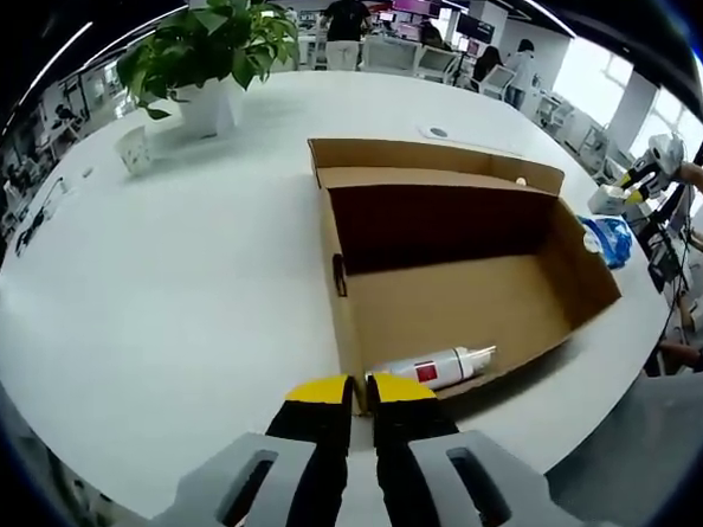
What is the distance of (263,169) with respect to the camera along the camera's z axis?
0.336 m

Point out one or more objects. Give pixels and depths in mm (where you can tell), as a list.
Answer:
- white bottle (439, 366): 168 mm
- small cup (134, 149)
- shoe box (455, 261): 262 mm
- white table (176, 302): 210 mm
- potted plant (206, 47)

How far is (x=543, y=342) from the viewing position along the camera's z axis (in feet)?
0.682

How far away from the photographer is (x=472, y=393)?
182 millimetres

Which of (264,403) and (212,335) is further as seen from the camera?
(212,335)

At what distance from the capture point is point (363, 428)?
16.5cm

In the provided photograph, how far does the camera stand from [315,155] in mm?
299

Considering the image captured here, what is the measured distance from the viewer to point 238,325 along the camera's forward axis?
0.676 feet

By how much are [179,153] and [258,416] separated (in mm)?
477

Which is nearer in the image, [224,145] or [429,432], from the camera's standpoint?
[429,432]

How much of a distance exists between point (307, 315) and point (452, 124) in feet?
1.859

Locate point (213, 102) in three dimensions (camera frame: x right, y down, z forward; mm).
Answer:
(-260, -297, 341)

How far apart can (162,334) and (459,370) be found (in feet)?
0.893

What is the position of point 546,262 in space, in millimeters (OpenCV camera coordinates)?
(261, -2, 262)

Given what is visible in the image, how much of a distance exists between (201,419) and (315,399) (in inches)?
6.06

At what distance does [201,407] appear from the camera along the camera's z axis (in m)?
0.158

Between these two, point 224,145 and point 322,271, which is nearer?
point 322,271

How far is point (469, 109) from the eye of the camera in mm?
633
